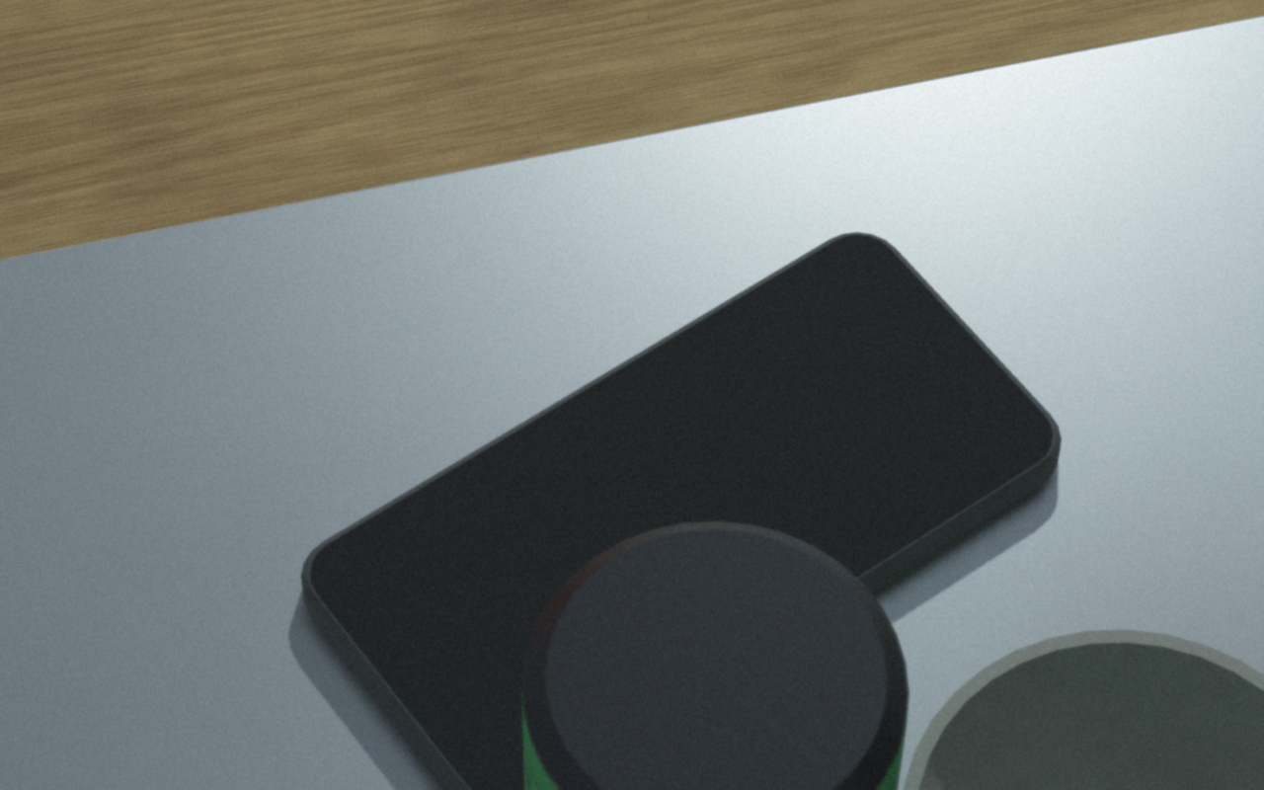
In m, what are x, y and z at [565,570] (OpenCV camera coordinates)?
(-0.014, 0.036, 0.806)

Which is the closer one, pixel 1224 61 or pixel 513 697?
pixel 513 697

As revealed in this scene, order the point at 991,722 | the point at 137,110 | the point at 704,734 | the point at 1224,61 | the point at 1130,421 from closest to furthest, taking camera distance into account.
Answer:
the point at 704,734 < the point at 991,722 < the point at 1130,421 < the point at 1224,61 < the point at 137,110

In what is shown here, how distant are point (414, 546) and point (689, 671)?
15.7 centimetres

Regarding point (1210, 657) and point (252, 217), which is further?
point (252, 217)

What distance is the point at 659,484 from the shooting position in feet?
2.684

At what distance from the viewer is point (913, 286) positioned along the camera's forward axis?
84.6cm

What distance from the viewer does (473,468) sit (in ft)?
2.689

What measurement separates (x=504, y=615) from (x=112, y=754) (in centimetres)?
8.4

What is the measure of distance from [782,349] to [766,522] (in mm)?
44

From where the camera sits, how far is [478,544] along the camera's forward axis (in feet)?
2.656

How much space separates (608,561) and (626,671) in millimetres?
22

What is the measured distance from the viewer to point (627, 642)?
0.666 metres

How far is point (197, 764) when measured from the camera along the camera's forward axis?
790 millimetres

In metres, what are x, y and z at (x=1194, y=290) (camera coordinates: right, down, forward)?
(0.123, -0.023, 0.856)

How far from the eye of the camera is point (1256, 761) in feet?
2.560

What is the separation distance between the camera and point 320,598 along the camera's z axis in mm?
802
